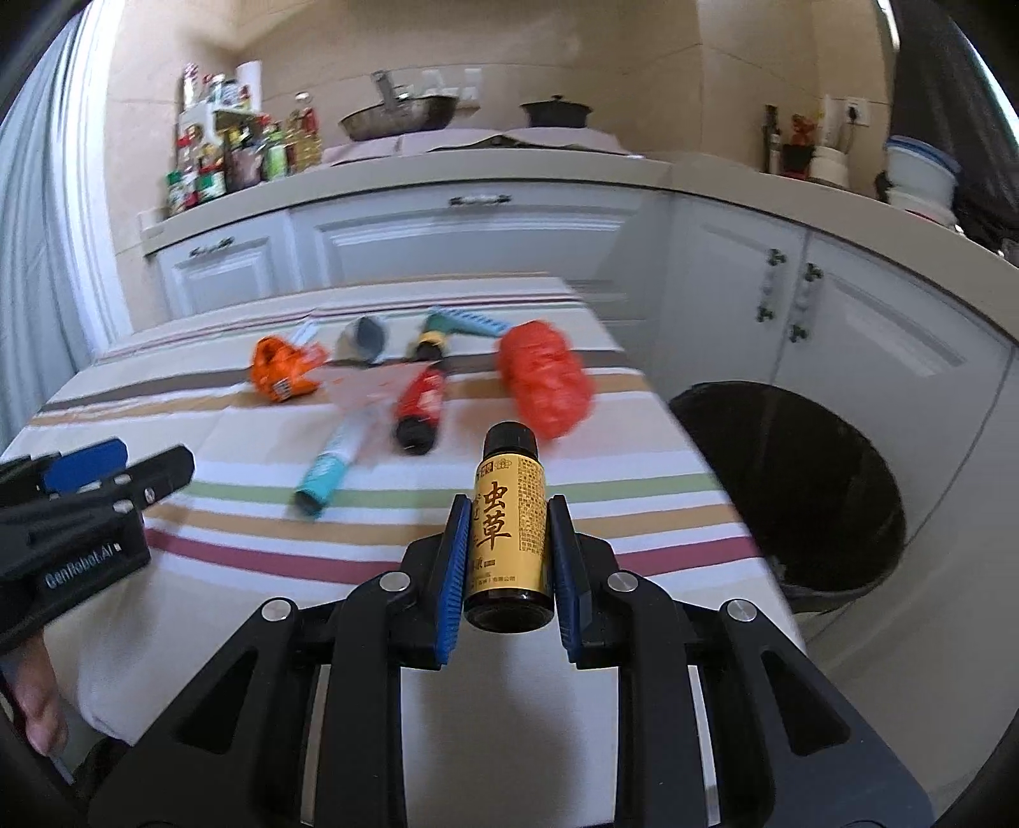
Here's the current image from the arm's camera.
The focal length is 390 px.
Query: Scanning the image from right to left, is the small bottle located at (510, 529) passed before the crumpled orange wrapper located at (284, 373)?
Result: yes
Query: Which side of the black trash bin located at (797, 485) would you tap to send it toward the middle of the picture, left or right?
Result: right
Query: After turning the printed photo 360 degrees, which side of the small bottle located at (510, 529) is the crumpled orange wrapper located at (284, 373) on, left or right?
Result: left
Query: If you rotated this photo by 180 degrees, would the crumpled orange wrapper located at (284, 373) be the lower of the two, compared with the small bottle located at (510, 529)?
Result: yes
Query: Is the black trash bin located at (797, 485) more or less of a hazard to an arm working on the left side of the view than to one on the right?
Result: less
Query: Judging sizes from this photo as if everything were the same distance away, would you underestimate or overestimate the size of the crumpled orange wrapper located at (284, 373) relative to the small bottle located at (510, 529)?
Result: underestimate
